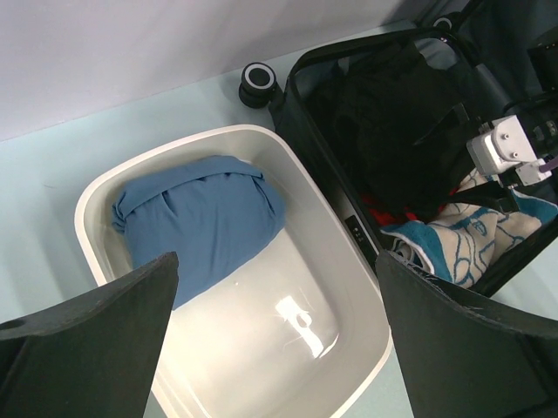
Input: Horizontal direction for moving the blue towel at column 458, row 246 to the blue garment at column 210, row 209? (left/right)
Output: left
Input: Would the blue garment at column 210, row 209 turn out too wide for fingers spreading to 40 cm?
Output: no
